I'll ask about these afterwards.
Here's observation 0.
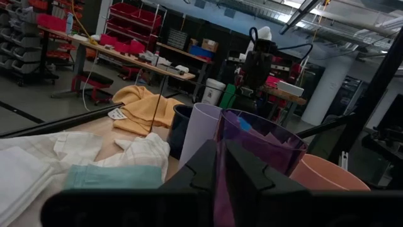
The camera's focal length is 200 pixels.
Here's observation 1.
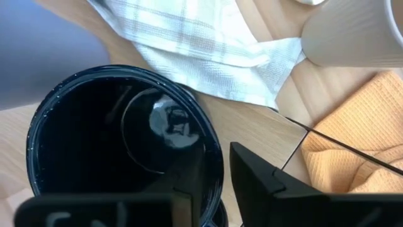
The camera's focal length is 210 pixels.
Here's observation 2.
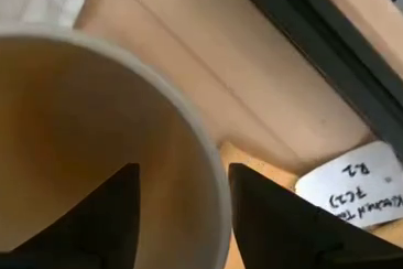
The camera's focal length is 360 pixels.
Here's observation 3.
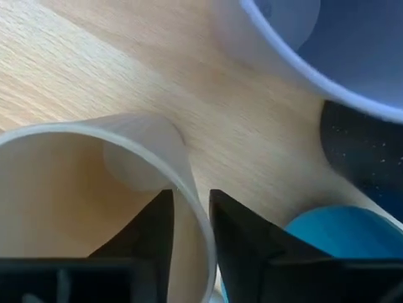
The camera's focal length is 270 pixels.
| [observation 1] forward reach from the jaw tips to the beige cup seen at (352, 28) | 1.8 inches |
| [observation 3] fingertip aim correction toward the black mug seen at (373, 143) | Right 3.0 inches / up 0.8 inches |
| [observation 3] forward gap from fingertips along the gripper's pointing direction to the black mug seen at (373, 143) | 0.5 inches |
